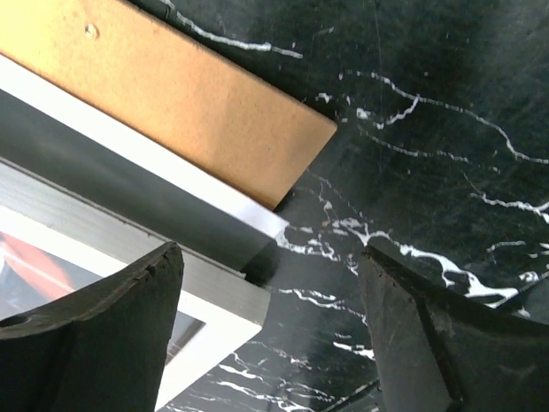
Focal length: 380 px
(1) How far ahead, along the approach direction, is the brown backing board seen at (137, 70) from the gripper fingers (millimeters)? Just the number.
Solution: 34
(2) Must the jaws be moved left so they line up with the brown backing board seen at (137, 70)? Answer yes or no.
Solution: yes
